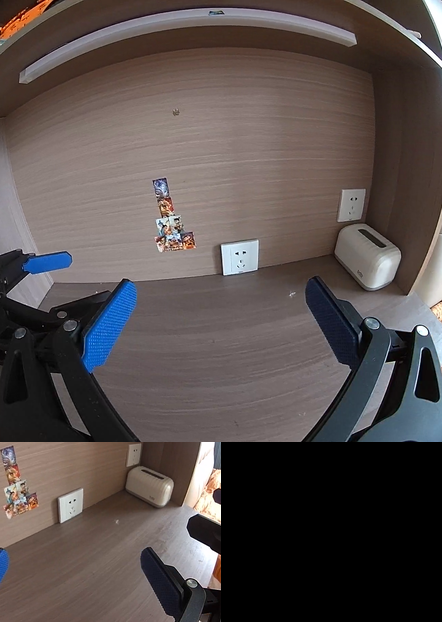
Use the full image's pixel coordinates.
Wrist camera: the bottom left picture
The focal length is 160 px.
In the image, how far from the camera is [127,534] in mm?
464

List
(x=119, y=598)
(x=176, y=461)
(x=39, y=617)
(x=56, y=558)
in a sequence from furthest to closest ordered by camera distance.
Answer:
(x=176, y=461)
(x=56, y=558)
(x=119, y=598)
(x=39, y=617)

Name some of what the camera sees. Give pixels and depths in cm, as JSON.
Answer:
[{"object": "brown desk", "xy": [73, 582], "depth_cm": 33.0}, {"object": "tiny pale scrap", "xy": [117, 521], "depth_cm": 49.9}]

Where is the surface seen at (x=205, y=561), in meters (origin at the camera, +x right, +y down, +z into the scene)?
(0.286, 0.094, 0.420)

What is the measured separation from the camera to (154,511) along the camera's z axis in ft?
1.840

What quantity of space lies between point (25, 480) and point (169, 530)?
43.1 centimetres

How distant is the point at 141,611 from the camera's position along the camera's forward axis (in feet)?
0.994

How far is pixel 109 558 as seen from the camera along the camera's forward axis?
39.2cm

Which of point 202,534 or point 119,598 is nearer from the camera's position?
point 202,534

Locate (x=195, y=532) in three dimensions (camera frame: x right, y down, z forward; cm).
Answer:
(6.5, 0.3, 11.2)

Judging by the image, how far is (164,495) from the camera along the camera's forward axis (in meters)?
0.538

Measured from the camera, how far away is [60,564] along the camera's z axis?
357 millimetres

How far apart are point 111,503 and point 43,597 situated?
1.256 ft

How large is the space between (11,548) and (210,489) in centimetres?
172.9

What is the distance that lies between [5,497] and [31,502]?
73 mm

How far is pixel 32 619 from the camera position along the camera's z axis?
0.251m

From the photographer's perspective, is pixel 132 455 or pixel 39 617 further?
pixel 132 455

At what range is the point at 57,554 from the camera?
37.6 cm
